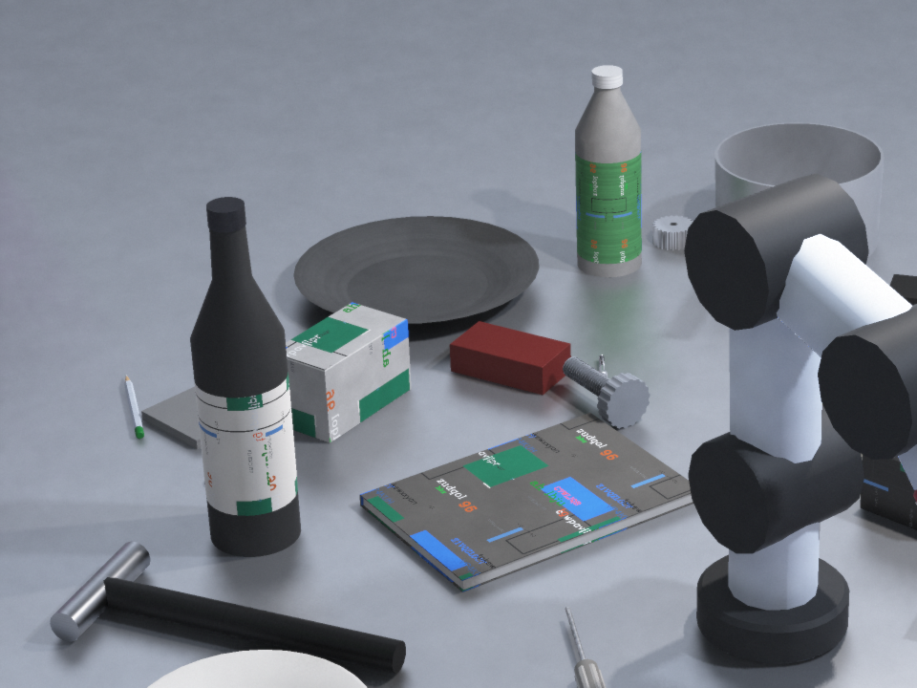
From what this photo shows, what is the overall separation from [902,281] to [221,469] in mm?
715

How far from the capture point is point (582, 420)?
212.2 cm

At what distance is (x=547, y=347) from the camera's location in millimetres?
2211

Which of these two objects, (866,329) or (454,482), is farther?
(454,482)

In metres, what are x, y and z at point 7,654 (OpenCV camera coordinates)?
(-0.351, 0.241, 1.858)

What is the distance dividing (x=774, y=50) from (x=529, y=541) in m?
1.17

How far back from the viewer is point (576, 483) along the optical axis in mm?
2028

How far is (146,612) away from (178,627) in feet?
0.09

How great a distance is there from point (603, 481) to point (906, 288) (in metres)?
0.41

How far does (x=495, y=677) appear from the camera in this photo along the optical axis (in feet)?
5.92

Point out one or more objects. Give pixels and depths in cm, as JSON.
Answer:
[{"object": "hammer", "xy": [214, 616], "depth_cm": 185.6}, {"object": "block", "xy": [509, 357], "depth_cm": 219.6}]

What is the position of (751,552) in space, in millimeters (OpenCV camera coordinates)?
(216, 154, 1764)

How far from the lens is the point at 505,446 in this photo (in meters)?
2.09

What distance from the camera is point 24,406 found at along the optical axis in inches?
87.08

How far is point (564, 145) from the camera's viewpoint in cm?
270.6

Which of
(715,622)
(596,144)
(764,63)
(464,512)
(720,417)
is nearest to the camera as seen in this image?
(715,622)

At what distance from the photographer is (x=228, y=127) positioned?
2.79 metres

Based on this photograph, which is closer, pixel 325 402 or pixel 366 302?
pixel 325 402
